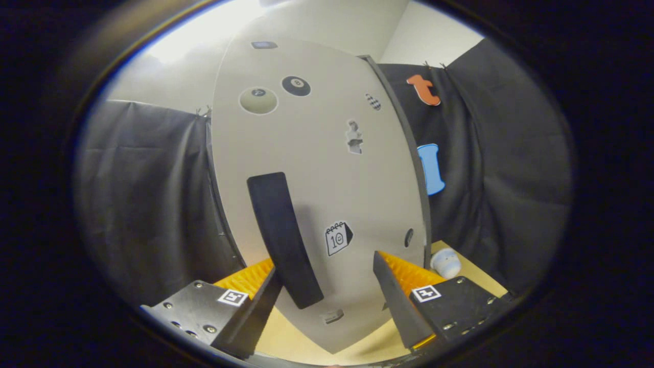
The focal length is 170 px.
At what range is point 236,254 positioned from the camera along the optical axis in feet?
2.798

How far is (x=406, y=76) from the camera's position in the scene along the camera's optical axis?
69.6 cm

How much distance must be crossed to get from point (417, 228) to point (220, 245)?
1059mm

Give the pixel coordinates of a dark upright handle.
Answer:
(283, 237)

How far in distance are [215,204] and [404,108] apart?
49.92 inches

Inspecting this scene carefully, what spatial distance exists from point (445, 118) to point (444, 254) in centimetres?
82.2

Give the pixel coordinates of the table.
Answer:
(472,273)

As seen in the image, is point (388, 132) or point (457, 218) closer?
point (388, 132)

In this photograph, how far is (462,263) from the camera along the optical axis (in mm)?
517

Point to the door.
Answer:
(317, 169)

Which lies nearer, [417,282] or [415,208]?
[417,282]

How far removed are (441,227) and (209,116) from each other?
1.720 m

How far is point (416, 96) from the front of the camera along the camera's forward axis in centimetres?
71.1

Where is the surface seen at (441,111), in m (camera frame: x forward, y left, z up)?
(0.700, -0.635, 0.523)

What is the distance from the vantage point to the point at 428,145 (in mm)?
746

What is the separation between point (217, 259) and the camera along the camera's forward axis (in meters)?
0.782

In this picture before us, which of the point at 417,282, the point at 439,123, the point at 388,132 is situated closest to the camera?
the point at 417,282

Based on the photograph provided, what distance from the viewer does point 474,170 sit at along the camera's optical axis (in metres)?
0.703

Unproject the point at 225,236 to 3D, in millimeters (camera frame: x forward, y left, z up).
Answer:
(846, 651, -323)

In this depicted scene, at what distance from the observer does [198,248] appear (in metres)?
0.683
